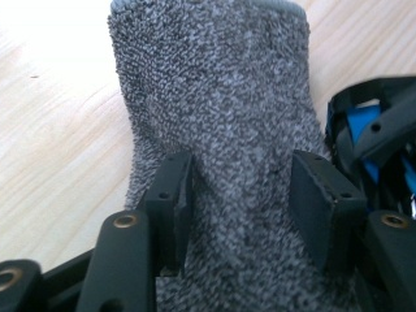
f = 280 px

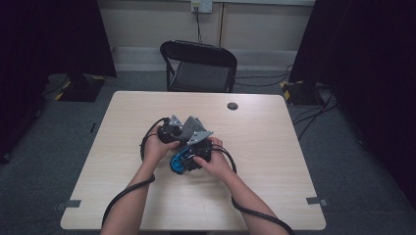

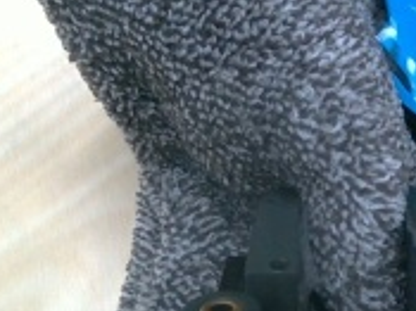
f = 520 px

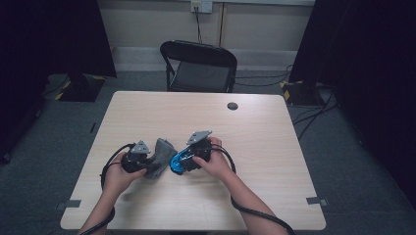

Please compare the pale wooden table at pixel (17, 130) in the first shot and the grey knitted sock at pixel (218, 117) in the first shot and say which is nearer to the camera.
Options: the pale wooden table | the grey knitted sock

the grey knitted sock

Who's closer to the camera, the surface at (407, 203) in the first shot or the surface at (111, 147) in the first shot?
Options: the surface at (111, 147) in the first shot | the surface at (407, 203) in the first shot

the surface at (407, 203) in the first shot

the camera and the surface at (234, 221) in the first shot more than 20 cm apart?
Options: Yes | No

No

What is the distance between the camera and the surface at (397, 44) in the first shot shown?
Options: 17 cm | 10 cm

17 cm

